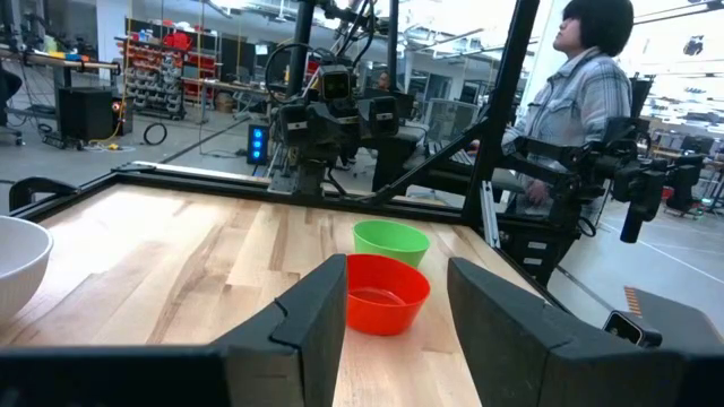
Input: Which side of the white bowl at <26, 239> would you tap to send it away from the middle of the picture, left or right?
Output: Right.
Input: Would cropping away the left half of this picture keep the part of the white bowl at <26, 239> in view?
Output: No.
